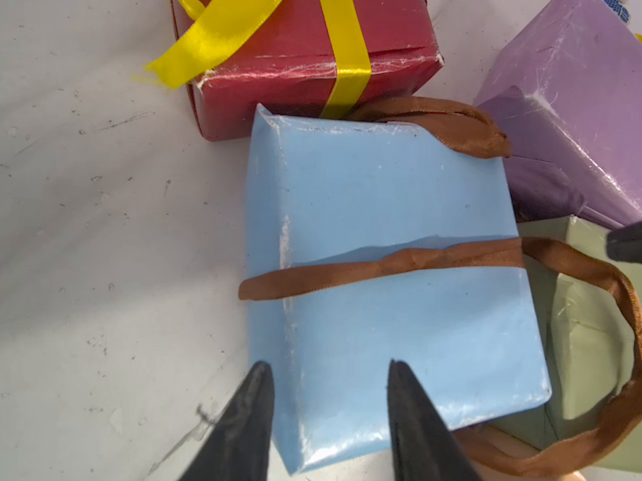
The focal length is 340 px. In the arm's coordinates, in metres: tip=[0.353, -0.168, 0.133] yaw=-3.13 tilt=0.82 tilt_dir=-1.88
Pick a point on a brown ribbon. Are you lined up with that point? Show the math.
Brown ribbon: pixel (383, 264)
Where the gripper would land if lowered vertically: (305, 360)
Error right in the picture ≈ 0.031 m
Error up in the picture ≈ 0.034 m
Picture right, in the arm's axes = (cos(yaw), sin(yaw)) = (cos(-3.13), sin(-3.13)) = (-1.000, -0.012)
Picture up, in the arm's axes = (-sin(yaw), cos(yaw)) = (0.012, -1.000)
Move = error right * picture right + error up * picture up = 0.031 * (-1.000, -0.012) + 0.034 * (0.012, -1.000) = (-0.031, -0.034) m
Goal = tip + move = (0.353, -0.168) + (-0.031, -0.034) = (0.322, -0.202) m
Length of the move = sqrt((-0.031)^2 + (-0.034)^2) = 0.046 m
Lined up (within 0.02 m)? 0.046 >= 0.02, so no
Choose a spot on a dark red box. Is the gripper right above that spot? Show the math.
Dark red box: pixel (295, 26)
Where the gripper would land if lowered vertically: (305, 360)
Error right in the picture ≈ -0.009 m
Error up in the picture ≈ 0.138 m
Picture right, in the arm's axes = (cos(yaw), sin(yaw)) = (cos(-3.13), sin(-3.13)) = (-1.000, -0.012)
Picture up, in the arm's axes = (-sin(yaw), cos(yaw)) = (0.012, -1.000)
Move = error right * picture right + error up * picture up = -0.009 * (-1.000, -0.012) + 0.138 * (0.012, -1.000) = (0.011, -0.138) m
Goal = tip + move = (0.353, -0.168) + (0.011, -0.138) = (0.364, -0.306) m
Length of the move = sqrt(0.011^2 + (-0.138)^2) = 0.138 m
Lined up (within 0.02 m)? 0.138 >= 0.02, so no
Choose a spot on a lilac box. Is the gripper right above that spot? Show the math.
Lilac box: pixel (589, 103)
Where the gripper would land if lowered vertically: (305, 360)
Error right in the picture ≈ 0.189 m
Error up in the picture ≈ 0.136 m
Picture right, in the arm's axes = (cos(yaw), sin(yaw)) = (cos(-3.13), sin(-3.13)) = (-1.000, -0.012)
Picture up, in the arm's axes = (-sin(yaw), cos(yaw)) = (0.012, -1.000)
Move = error right * picture right + error up * picture up = 0.189 * (-1.000, -0.012) + 0.136 * (0.012, -1.000) = (-0.187, -0.138) m
Goal = tip + move = (0.353, -0.168) + (-0.187, -0.138) = (0.166, -0.306) m
Length of the move = sqrt((-0.187)^2 + (-0.138)^2) = 0.232 m
Lined up (within 0.02 m)? 0.232 >= 0.02, so no
